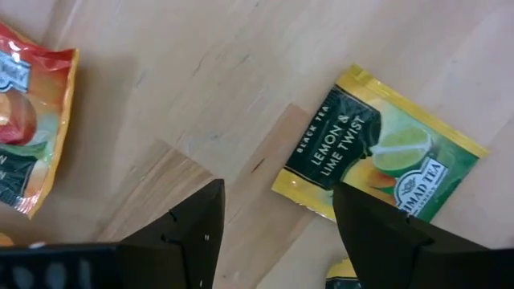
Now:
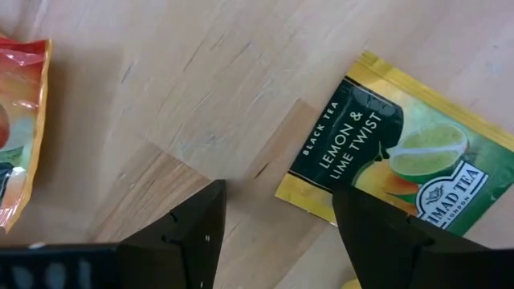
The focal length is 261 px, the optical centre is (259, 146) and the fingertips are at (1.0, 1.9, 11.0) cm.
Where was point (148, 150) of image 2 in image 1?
[157, 147]
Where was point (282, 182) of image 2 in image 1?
[277, 176]
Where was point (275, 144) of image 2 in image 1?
[271, 142]
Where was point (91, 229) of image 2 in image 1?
[103, 219]
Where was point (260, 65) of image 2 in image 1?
[258, 73]
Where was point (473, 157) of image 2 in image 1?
[436, 153]
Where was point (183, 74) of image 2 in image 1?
[190, 79]
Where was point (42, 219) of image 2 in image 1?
[59, 209]
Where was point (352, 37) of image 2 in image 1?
[339, 52]
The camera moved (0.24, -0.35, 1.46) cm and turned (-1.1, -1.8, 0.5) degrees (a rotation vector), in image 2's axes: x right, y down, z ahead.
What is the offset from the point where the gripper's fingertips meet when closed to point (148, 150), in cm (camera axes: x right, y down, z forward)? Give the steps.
In image 1: (157, 147)
Lens distortion: small
Without the rotation = (157, 147) rotated by (1.1, 1.8, -0.5) degrees = (166, 143)
Shift in x = 166 − 148 = 18 px
Pixels from centre = 166 − 259 = -93 px
Depth = (focal length × move right − pixels from centre × move ahead) ÷ shift = (261 × 0.24 − (-93) × 1.46) ÷ 18 = (62.64 − (-135.78)) ÷ 18 = 198.42 ÷ 18 = 11.0 cm
Right of the camera = (x − centre x) × depth ÷ focal length = (148 − 259) × 11.0 ÷ 261 = -4.7 cm
Down from the camera = (y − centre y) × depth ÷ focal length = (150 − 146) × 11.0 ÷ 261 = 0.2 cm
Offset = (right, down, depth) − fingertips = (-4.7, 0.2, 11.0) − (1.0, 1.9, 11.0) = (-5.7, -1.7, 0.0) cm
Between the fingers? no
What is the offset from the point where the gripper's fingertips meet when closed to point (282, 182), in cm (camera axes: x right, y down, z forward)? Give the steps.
In image 1: (277, 176)
Lens distortion: small
Without the rotation = (277, 176) rotated by (1.1, 1.8, -0.5) degrees = (285, 171)
Shift in y = 171 − 182 = -11 px
Pixels from centre = 171 − 146 = 25 px
Depth = (focal length × move down − pixels from centre × move ahead) ÷ shift = (261 × (-0.35) − 25 × 1.46) ÷ (-11) = (-91.35 − 36.5) ÷ (-11) = -127.85 ÷ (-11) = 11.6 cm
Right of the camera = (x − centre x) × depth ÷ focal length = (282 − 259) × 11.6 ÷ 261 = 1.0 cm
Down from the camera = (y − centre y) × depth ÷ focal length = (182 − 146) × 11.6 ÷ 261 = 1.6 cm
Offset = (right, down, depth) − fingertips = (1.0, 1.6, 11.6) − (1.0, 1.9, 11.0) = (0.0, -0.3, 0.6) cm
Between the fingers? maybe
